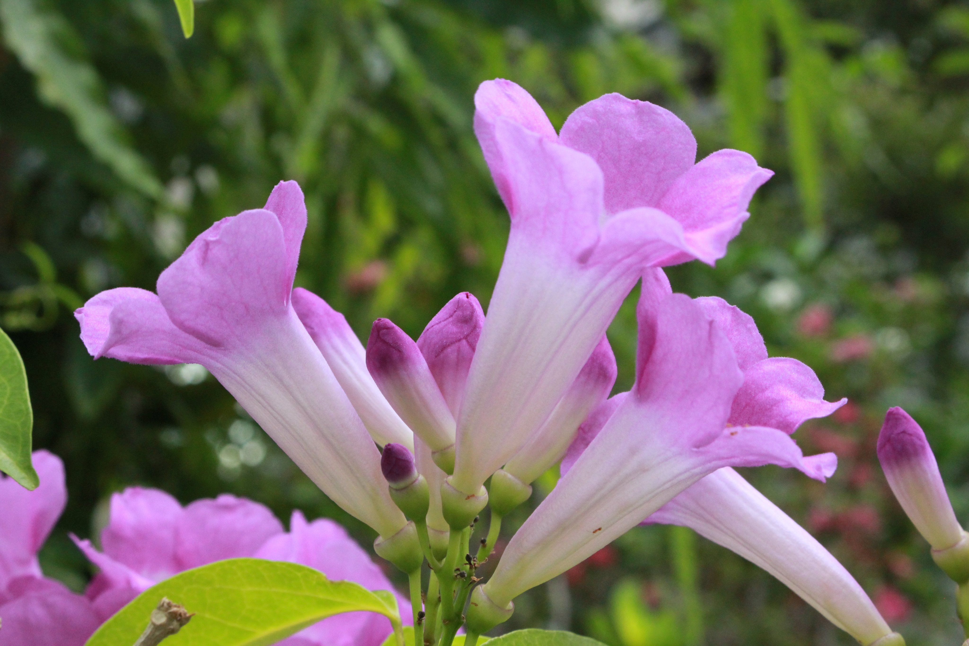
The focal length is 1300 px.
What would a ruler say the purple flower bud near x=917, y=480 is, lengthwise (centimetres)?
2.7 centimeters
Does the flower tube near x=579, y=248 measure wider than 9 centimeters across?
No
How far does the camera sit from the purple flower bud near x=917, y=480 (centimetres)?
23.4 centimeters
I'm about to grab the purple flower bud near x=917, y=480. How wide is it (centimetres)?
0.9 centimeters
